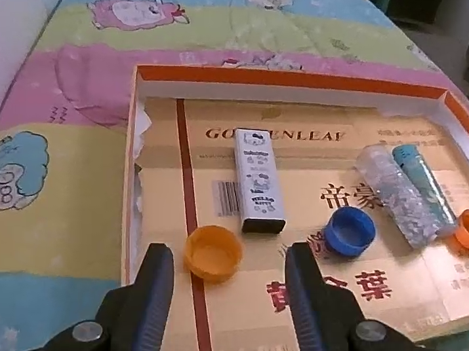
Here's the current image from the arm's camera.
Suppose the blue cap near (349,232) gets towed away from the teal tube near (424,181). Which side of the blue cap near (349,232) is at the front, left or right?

Left

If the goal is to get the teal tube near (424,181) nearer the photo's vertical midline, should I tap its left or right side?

Right

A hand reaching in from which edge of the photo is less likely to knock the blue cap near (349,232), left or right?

Left

